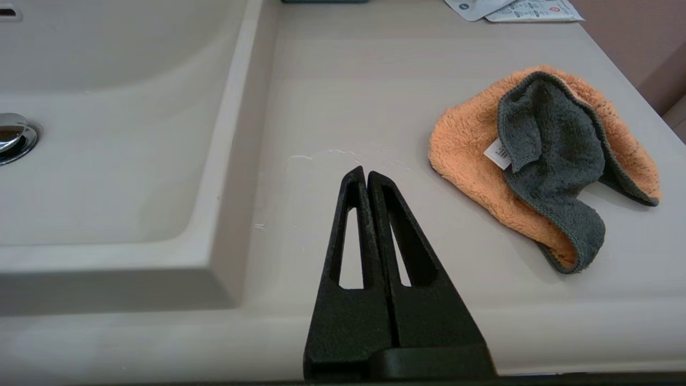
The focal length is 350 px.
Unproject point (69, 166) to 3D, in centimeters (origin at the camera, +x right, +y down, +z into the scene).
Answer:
(-27.4, -2.7, 33.8)

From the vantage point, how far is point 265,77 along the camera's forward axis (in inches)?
12.36

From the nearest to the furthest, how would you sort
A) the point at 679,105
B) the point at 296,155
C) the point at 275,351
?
the point at 275,351, the point at 296,155, the point at 679,105

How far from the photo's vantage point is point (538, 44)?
34.9 cm

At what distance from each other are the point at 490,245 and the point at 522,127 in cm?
9.0

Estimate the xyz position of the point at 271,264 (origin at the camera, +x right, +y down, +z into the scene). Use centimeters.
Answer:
(-4.9, 4.8, 23.2)

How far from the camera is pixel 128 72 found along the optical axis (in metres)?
0.387

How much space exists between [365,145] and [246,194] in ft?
0.346

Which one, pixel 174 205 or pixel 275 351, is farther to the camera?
pixel 174 205

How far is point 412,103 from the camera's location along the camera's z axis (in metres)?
0.310

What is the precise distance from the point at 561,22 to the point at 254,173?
364 mm

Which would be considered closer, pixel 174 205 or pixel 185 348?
pixel 185 348

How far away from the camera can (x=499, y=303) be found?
8.47 inches

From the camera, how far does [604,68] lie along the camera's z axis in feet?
1.094

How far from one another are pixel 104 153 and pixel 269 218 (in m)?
0.216

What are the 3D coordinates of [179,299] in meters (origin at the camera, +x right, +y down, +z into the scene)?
(-0.099, 0.064, 0.206)

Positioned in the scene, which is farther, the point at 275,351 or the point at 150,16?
the point at 150,16

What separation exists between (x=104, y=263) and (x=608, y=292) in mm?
300

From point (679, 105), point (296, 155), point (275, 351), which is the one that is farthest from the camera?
point (679, 105)

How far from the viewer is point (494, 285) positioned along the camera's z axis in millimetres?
222

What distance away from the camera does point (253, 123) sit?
27.4 cm

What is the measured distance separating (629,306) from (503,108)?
0.151 m

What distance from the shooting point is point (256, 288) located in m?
0.223
